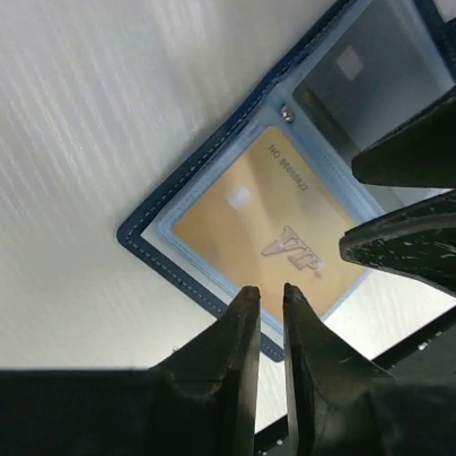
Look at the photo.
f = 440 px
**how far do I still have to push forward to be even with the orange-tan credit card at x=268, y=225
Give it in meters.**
approximately 0.037 meters

